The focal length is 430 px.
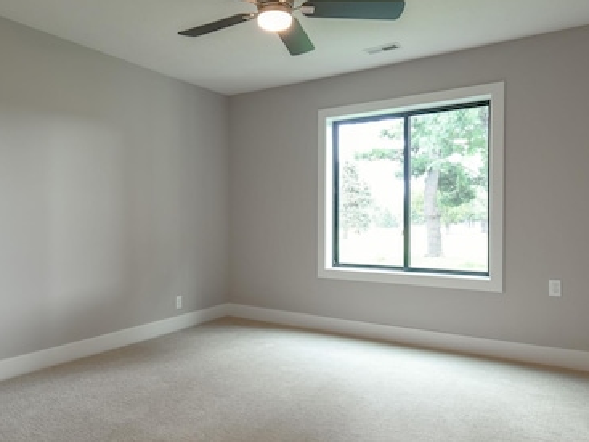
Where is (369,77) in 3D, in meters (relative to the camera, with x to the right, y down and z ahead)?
(0.75, -1.44, 4.37)

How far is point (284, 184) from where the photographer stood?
16.0 feet

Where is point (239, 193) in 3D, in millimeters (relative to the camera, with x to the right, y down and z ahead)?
(-674, -332, 5206)

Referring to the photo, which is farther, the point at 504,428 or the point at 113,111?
the point at 113,111

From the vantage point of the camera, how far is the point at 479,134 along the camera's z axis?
3.99m

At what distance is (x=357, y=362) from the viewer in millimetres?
3582

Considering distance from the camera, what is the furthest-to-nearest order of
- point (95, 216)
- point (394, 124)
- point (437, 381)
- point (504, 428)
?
point (394, 124), point (95, 216), point (437, 381), point (504, 428)

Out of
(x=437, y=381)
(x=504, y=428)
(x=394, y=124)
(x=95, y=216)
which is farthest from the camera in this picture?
(x=394, y=124)

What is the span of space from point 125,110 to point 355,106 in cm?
227

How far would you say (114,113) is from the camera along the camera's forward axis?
3955mm

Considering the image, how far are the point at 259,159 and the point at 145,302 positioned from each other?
6.70ft

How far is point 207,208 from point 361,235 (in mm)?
1803

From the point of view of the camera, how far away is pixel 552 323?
355 cm

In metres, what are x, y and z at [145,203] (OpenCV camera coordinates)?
(-1.50, -0.18, 4.25)

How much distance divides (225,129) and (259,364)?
293 centimetres

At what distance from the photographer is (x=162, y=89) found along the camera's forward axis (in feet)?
14.5

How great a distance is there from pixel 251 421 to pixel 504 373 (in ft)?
6.69

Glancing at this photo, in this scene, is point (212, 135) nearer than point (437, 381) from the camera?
No

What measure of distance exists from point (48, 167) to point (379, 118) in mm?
3154

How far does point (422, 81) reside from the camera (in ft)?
13.4

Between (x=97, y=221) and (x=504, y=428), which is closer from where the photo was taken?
(x=504, y=428)

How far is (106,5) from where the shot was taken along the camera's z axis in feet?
9.73

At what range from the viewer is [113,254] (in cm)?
393
